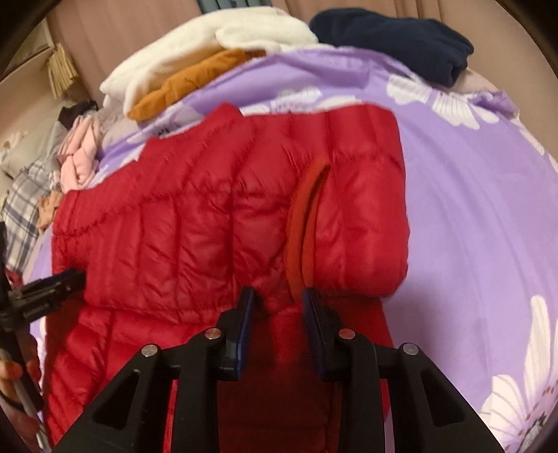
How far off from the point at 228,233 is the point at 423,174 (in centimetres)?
17.2

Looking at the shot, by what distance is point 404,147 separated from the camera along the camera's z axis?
18.0cm

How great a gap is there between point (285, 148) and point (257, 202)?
0.157 ft

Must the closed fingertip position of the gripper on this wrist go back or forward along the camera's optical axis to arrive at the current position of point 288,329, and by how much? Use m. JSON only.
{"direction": "back", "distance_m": 0.032}

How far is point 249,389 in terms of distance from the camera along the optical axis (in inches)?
3.17

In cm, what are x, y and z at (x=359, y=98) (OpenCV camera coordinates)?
(12.7, -21.8, 26.5)

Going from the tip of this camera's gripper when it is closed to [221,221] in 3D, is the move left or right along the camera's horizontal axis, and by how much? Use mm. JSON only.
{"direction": "left", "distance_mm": 31}

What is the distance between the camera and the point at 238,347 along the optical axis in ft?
0.229

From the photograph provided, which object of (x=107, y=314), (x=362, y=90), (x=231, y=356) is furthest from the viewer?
(x=362, y=90)

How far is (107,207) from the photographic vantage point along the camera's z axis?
14.8 cm

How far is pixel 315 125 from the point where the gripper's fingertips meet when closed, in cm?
13.0

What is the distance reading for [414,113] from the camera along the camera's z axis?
21.5 centimetres

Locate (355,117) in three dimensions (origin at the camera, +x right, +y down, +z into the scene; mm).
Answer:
(60, -94, 140)

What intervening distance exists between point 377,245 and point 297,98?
0.324 m

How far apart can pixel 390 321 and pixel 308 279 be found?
0.181 feet

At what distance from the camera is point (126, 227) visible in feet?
0.418

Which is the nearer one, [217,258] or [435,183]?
[217,258]

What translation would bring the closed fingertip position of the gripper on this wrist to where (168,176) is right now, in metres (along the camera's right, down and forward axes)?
(-0.078, -0.080, 0.002)

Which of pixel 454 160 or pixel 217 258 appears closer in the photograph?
pixel 217 258

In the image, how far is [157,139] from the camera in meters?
0.282

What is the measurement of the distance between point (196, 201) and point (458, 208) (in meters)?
0.190

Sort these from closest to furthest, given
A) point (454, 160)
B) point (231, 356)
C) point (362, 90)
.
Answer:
point (231, 356)
point (454, 160)
point (362, 90)

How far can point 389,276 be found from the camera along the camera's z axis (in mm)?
92

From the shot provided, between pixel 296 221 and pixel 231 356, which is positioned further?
pixel 296 221

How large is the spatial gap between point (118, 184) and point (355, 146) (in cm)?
20.8

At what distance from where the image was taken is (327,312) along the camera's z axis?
0.281ft

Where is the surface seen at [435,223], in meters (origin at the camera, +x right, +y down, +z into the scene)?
(0.115, -0.011, 0.126)
